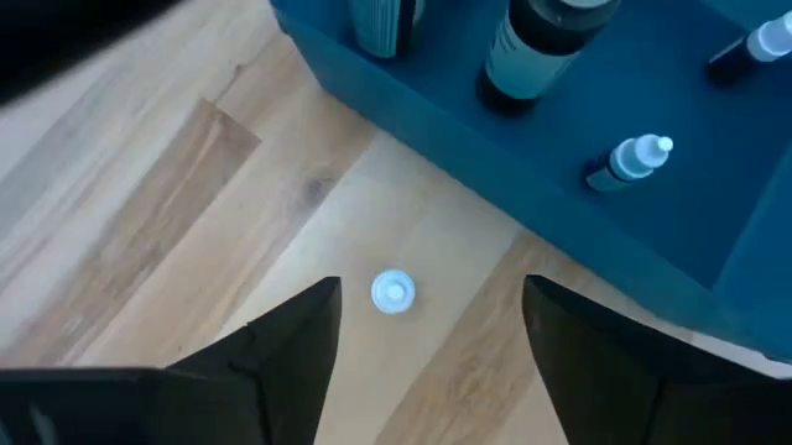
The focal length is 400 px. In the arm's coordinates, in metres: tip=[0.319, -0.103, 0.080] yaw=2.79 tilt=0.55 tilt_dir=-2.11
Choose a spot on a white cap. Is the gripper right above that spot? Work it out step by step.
White cap: pixel (391, 286)
Where the gripper would land: (411, 298)
Gap right in the image ≈ -0.007 m
Gap up in the image ≈ 0.006 m
Image right, in the arm's axes = (cos(yaw), sin(yaw)) = (cos(2.79), sin(2.79)) = (-0.939, 0.344)
Image up, in the arm's axes = (-sin(yaw), cos(yaw)) = (-0.344, -0.939)
Move = gap right × image right + gap up × image up = -0.007 × (-0.939, 0.344) + 0.006 × (-0.344, -0.939) = (0.005, -0.008) m
Target = tip + move = (0.319, -0.103) + (0.005, -0.008) = (0.324, -0.111) m
Distance to move = √(0.005² + (-0.008)²) = 0.009 m
Lined up (within 0.02 m)? 0.009 < 0.02, so yes
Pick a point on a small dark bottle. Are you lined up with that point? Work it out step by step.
Small dark bottle: pixel (762, 47)
Where the gripper would land: (411, 298)
Gap right in the image ≈ 0.169 m
Gap up in the image ≈ 0.117 m
Image right, in the arm's axes = (cos(yaw), sin(yaw)) = (cos(2.79), sin(2.79)) = (-0.939, 0.344)
Image up, in the arm's axes = (-sin(yaw), cos(yaw)) = (-0.344, -0.939)
Move = gap right × image right + gap up × image up = 0.169 × (-0.939, 0.344) + 0.117 × (-0.344, -0.939) = (-0.199, -0.052) m
Target = tip + move = (0.319, -0.103) + (-0.199, -0.052) = (0.120, -0.155) m
Distance to move = √((-0.199)² + (-0.052)²) = 0.206 m
Lined up (within 0.02 m)? 0.206 ≥ 0.02, so no
